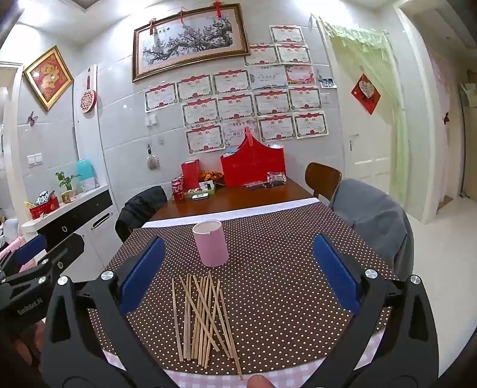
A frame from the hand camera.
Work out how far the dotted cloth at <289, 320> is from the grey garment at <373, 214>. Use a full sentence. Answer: The dotted cloth at <289, 320> and the grey garment at <373, 214> sit about 46.1 cm from each other.
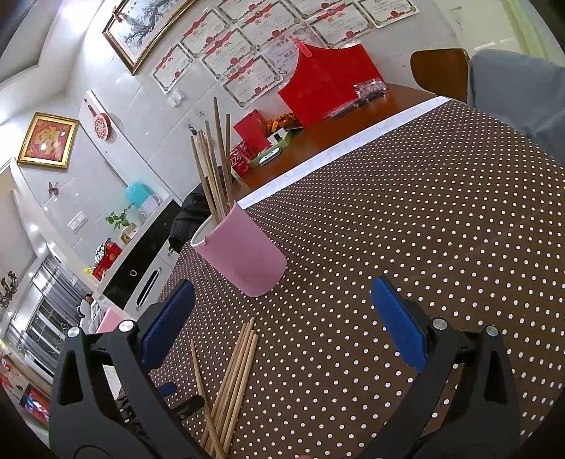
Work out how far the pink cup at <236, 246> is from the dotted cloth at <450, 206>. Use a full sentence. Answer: The pink cup at <236, 246> and the dotted cloth at <450, 206> sit about 24.4 cm from each other.
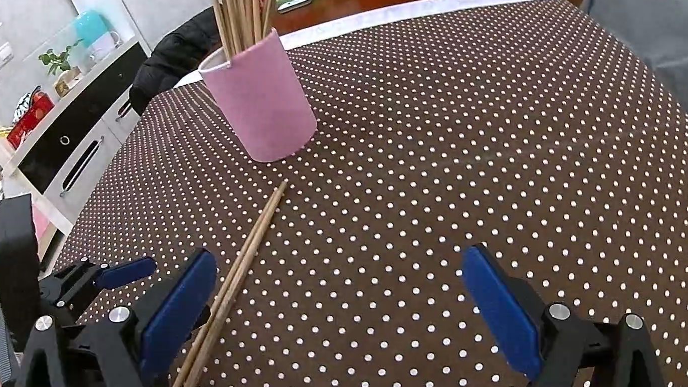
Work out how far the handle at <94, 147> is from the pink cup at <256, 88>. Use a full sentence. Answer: The handle at <94, 147> and the pink cup at <256, 88> sit about 118.4 cm from each other.
